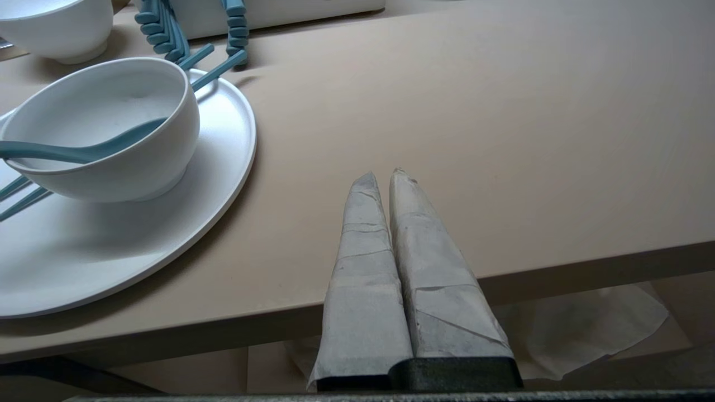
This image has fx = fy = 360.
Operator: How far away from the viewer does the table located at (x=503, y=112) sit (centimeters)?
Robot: 28.0 cm
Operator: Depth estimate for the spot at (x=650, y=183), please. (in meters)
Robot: 0.226 m
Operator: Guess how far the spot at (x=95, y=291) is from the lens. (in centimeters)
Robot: 19.1 cm
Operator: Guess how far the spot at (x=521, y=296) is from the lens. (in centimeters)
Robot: 21.2 cm
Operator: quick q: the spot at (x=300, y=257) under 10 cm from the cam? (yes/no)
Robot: no
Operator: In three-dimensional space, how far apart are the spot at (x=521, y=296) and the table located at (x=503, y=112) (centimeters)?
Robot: 14.4 cm
